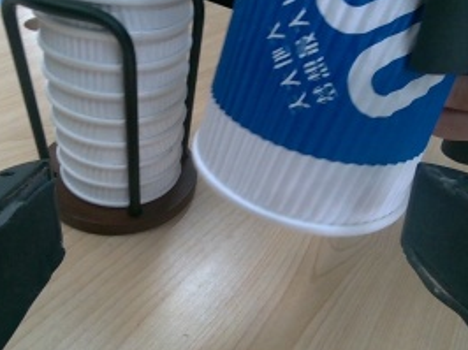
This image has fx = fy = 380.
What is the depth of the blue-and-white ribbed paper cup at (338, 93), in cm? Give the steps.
Real span: about 6.4 cm
Opposite edges: (220, 59), (435, 122)
Span in the image = sqrt((435 - 220)^2 + (122 - 59)^2) = 224 px
Depth = focal length * real span / span in the image = 380 * 6.4 / 224 = 10.9 cm
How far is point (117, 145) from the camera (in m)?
0.203
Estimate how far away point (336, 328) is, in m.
0.206
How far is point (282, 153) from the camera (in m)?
0.110
